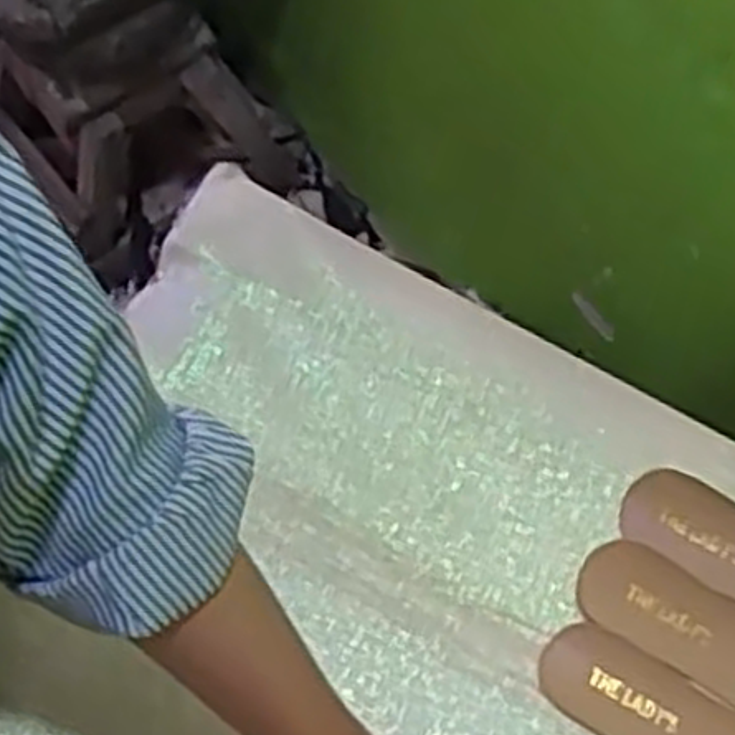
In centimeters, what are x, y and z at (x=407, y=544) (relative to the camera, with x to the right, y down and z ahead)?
(2.0, 8.8, 60.9)

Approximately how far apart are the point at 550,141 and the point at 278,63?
51.4cm

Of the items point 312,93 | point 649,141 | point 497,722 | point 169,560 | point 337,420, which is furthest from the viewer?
point 312,93

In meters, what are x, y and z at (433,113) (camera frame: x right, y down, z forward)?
(0.070, -0.270, 1.287)

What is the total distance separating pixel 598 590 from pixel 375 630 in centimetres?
10.9

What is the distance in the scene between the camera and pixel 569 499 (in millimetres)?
610

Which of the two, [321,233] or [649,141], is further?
[649,141]

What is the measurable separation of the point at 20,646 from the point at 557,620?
0.25 m

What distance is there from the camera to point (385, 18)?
1283 mm

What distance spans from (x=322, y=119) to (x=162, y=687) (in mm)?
1056

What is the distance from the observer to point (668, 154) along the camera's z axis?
99.0 centimetres

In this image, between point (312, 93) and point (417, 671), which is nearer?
point (417, 671)

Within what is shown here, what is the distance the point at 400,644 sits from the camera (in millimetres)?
586

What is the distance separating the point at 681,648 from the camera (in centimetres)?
58.0

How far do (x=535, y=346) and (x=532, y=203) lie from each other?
616mm

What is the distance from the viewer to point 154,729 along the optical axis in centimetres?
56.0

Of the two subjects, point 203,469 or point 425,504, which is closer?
point 203,469

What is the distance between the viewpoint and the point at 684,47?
35.79 inches

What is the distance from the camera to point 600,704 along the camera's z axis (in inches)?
22.55

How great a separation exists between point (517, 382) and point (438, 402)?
0.04m

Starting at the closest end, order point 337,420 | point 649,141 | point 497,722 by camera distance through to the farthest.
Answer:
point 497,722 → point 337,420 → point 649,141

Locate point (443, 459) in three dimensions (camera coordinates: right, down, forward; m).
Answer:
(0.039, 0.047, 0.624)

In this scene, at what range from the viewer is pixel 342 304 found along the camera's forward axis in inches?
25.90
